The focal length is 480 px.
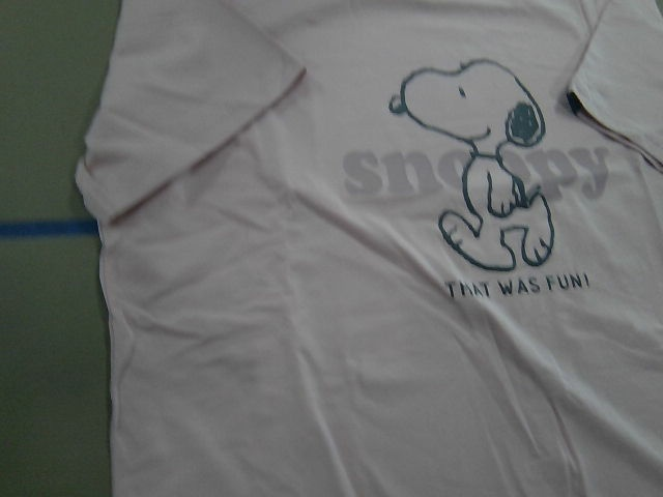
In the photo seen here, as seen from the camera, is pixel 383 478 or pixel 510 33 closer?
pixel 383 478

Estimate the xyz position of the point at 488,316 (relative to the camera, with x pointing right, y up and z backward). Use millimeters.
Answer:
(99, -41, -305)

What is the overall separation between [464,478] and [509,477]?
0.03 m

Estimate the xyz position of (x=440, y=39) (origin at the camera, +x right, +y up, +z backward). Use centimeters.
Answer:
(8.3, 16.1, -36.6)

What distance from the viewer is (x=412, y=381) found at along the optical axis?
28.2 centimetres

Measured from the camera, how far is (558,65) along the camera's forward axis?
0.38 metres

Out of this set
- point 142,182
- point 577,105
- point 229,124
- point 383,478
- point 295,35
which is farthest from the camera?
point 577,105

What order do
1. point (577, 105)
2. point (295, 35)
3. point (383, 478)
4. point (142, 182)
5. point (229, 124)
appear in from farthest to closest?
point (577, 105) > point (295, 35) > point (229, 124) > point (142, 182) > point (383, 478)

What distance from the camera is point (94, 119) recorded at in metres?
0.29

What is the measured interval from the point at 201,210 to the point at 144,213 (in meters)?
0.03

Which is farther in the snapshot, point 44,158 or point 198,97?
point 198,97

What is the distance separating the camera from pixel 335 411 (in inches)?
10.55

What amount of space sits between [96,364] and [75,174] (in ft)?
0.36

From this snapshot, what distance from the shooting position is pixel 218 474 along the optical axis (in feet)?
0.81

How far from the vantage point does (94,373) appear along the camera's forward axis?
0.25m

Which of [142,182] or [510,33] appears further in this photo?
[510,33]

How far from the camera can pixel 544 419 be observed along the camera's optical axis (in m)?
0.29

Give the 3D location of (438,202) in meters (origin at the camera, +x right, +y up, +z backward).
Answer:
(0.071, 0.033, -0.323)

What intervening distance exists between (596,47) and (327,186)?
27.4 cm

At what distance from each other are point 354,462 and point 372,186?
6.56 inches

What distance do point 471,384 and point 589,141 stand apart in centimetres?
21.3

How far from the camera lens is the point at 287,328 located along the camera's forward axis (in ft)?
0.90

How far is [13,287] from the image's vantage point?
254mm
